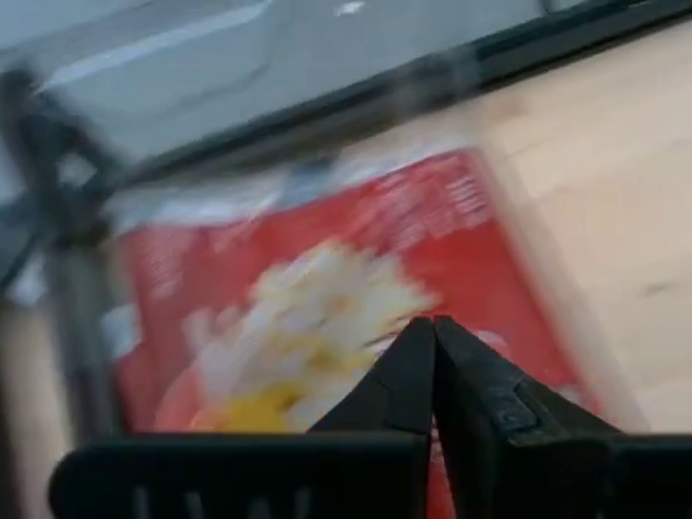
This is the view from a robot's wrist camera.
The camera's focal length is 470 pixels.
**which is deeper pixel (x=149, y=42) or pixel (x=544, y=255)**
pixel (x=149, y=42)

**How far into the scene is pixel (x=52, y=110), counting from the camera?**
10.2 inches

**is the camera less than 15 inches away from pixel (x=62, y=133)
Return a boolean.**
true

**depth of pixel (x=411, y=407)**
2.5 inches

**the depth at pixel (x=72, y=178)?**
9.3 inches

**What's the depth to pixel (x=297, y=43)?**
10.1 inches

